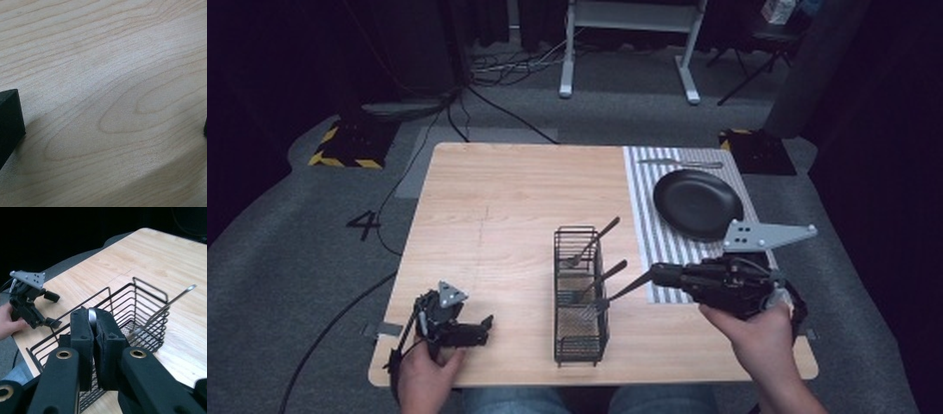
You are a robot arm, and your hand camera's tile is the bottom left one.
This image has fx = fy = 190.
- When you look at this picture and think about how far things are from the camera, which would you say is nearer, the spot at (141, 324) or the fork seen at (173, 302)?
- The fork seen at (173, 302) is the nearer one.
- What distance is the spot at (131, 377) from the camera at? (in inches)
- About 2.6in from the camera.
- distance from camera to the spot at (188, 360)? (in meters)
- The spot at (188, 360) sits about 0.363m away.
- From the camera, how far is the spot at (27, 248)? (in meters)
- 1.313m from the camera.
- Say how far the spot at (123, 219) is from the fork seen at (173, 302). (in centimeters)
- They're about 162.8cm apart.
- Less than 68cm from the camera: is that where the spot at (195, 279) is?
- Yes
